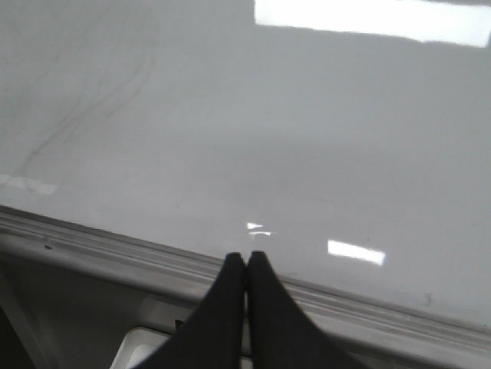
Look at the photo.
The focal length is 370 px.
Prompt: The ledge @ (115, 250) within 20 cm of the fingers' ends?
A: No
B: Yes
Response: B: Yes

